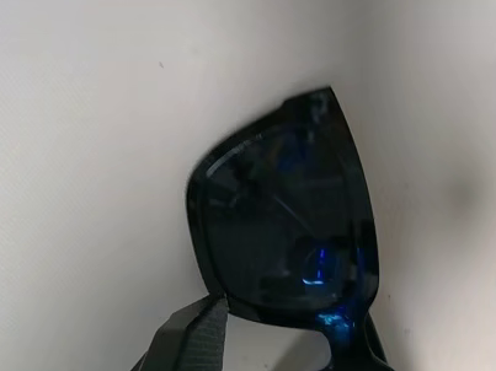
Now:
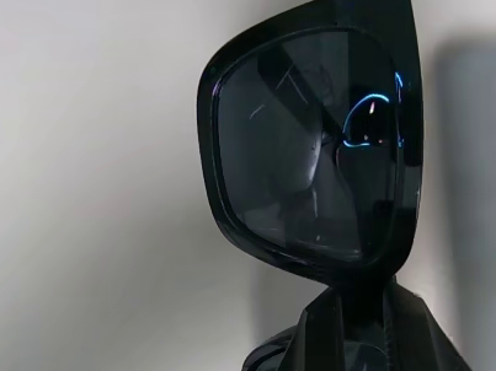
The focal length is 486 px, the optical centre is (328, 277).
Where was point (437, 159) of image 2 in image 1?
out of view
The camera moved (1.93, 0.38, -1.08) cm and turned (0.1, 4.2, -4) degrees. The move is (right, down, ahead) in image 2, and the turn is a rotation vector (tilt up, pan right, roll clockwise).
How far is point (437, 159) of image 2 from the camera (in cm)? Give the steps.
Match in image 1: out of view, so can't triangulate
Depth ≈ 19.5 cm
